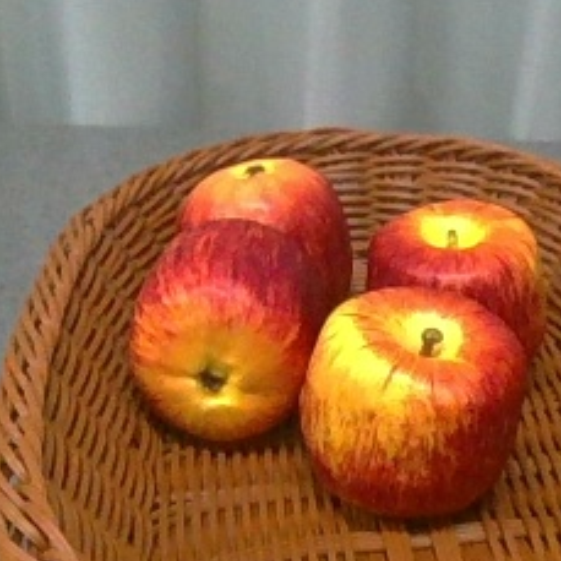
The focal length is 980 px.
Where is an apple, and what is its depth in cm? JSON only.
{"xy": [415, 380], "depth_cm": 27.7}
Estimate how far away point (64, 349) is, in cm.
30.7
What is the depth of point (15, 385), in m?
0.28
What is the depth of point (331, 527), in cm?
30.5
